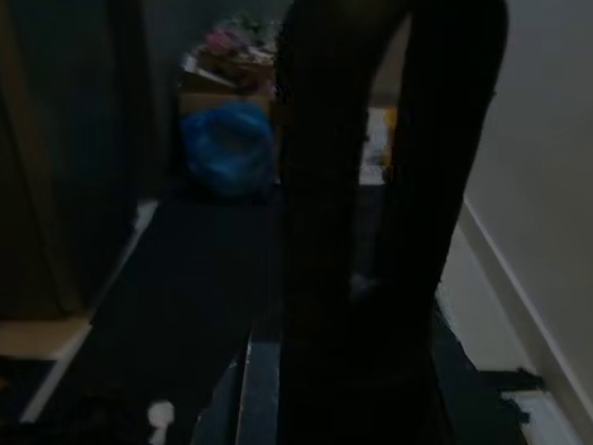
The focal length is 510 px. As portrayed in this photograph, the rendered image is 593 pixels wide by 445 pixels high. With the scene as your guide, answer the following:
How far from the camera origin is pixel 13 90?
3.337 feet

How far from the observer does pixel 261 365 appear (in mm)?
78

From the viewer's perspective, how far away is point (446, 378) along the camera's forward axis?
7.6 cm

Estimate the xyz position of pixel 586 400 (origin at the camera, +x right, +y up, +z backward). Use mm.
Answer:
(567, -348, -1008)

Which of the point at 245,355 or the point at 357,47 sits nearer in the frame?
the point at 357,47

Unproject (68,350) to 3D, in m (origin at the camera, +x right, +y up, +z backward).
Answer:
(-0.549, -0.310, -1.237)

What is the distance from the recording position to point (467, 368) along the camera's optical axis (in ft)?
0.277

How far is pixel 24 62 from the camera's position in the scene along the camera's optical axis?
1011 millimetres

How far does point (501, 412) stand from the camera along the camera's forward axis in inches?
3.18

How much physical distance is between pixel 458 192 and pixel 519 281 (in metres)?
1.395

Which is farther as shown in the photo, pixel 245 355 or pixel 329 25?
pixel 245 355

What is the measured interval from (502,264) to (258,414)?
1.469 metres

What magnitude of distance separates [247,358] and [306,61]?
0.157 ft

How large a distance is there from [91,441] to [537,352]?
0.971m

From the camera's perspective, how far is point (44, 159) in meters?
1.097

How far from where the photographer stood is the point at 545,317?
119.6 cm

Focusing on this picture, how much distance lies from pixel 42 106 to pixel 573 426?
126.7cm

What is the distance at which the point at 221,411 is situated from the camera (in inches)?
2.89

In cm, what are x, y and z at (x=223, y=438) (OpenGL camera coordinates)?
(-1.0, -2.9, -6.9)

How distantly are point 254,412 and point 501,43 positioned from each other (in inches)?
2.28
